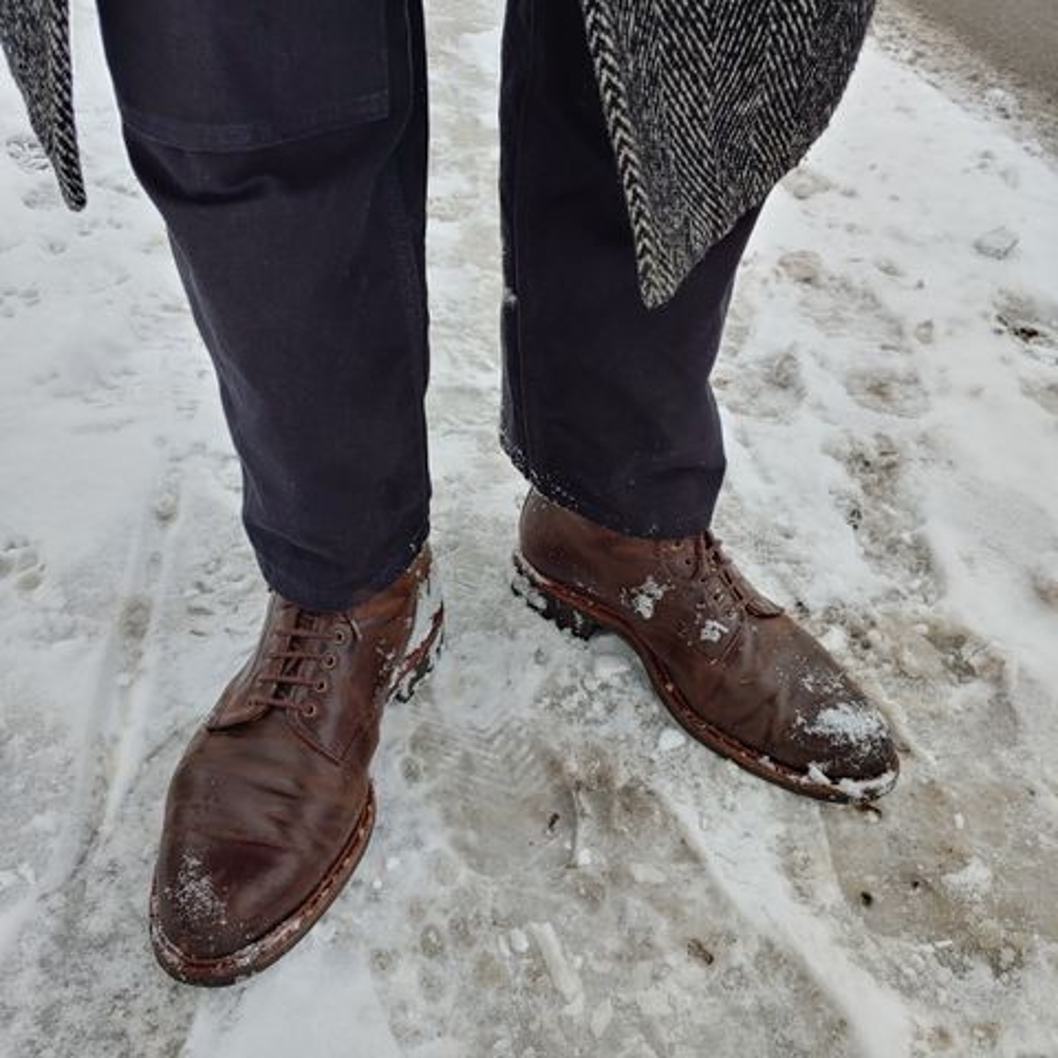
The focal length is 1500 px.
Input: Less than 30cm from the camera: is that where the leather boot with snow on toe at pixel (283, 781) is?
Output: no
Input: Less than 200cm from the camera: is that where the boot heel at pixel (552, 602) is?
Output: yes
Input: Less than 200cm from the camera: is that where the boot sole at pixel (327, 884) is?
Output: yes
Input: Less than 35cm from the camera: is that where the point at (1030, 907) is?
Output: no
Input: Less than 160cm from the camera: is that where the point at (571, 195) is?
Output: yes
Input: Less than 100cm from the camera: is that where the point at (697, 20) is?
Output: yes
